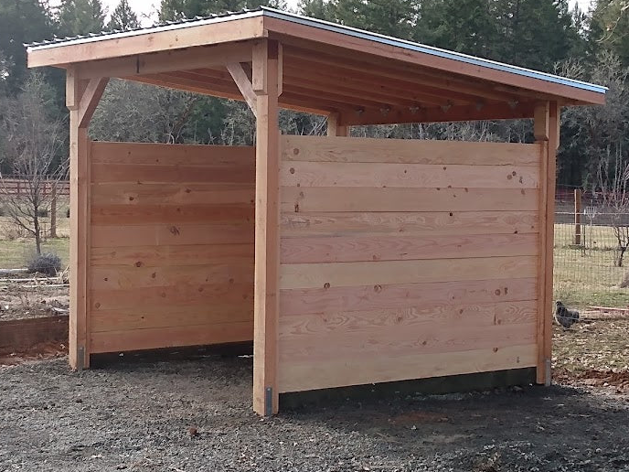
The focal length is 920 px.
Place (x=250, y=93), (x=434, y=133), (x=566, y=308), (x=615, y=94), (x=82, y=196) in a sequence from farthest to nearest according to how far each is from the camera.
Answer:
(x=615, y=94) → (x=434, y=133) → (x=566, y=308) → (x=82, y=196) → (x=250, y=93)

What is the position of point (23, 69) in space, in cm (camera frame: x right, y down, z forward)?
(-1313, -753, 4198)

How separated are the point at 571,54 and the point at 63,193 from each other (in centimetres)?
2161

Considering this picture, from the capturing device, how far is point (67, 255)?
15.4 metres

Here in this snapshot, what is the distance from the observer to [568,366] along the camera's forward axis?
7639mm

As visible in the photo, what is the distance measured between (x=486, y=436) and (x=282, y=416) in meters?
1.22

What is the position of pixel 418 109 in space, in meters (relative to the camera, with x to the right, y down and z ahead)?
(0.88, -1.07, 7.77)

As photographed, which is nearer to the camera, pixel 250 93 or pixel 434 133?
pixel 250 93

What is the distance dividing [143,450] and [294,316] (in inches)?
49.5

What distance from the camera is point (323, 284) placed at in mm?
5730

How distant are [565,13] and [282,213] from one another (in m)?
33.3

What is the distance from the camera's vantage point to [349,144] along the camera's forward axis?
5802 millimetres

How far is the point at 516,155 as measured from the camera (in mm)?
6580

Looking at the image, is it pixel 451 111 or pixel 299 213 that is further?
pixel 451 111

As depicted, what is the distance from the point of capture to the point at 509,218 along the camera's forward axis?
6.54 m

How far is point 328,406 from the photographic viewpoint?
578cm

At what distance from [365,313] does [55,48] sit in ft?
9.82

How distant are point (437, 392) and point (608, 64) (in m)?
30.5

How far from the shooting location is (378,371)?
6001mm

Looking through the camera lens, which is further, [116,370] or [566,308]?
[566,308]

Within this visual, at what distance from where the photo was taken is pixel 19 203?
1857cm

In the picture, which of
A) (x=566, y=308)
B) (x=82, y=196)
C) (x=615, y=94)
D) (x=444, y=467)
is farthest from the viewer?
(x=615, y=94)

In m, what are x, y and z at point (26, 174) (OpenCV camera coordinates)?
(-4.98, -1.07, 16.12)
